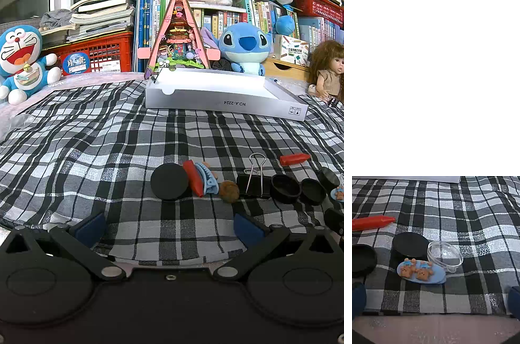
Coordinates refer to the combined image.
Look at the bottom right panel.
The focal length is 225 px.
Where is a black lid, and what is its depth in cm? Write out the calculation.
Pixel: (411, 244)
Edge pixels: (392, 243), (427, 247)
Size in the image = √((427 - 392)² + (247 - 243)²) = 35 px
True size ≈ 2.9 cm
Distance = focal length · true size / size in the image = 225 · 2.9 / 35 = 18.6 cm
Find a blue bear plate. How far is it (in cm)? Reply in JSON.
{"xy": [421, 273], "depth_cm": 16.0}
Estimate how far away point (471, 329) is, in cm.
13.3
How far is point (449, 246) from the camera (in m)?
0.201
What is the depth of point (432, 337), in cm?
12.7
